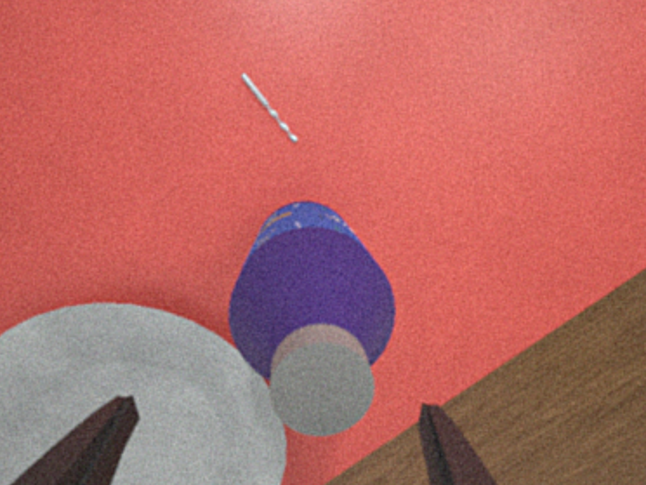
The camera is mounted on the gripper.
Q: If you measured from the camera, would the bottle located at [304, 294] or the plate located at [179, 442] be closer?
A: bottle
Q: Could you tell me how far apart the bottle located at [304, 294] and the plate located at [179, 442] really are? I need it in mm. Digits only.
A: 249
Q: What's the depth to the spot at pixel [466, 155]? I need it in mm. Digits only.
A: 294
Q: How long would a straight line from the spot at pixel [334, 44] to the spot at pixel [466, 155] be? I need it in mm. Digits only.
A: 114
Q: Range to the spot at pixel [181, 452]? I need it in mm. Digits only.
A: 319
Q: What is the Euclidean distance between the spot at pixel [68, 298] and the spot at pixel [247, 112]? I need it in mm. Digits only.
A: 179
